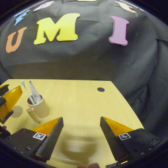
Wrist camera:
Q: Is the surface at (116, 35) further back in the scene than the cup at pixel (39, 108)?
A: Yes.
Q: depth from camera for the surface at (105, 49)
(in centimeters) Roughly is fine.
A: 48 centimeters.
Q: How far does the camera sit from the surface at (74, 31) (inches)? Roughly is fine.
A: 16 inches.
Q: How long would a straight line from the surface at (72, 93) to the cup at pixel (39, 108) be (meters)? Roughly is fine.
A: 0.25 meters.
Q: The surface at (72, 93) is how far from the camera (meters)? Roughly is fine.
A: 0.48 meters.
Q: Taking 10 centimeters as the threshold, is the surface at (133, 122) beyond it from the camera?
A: Yes.
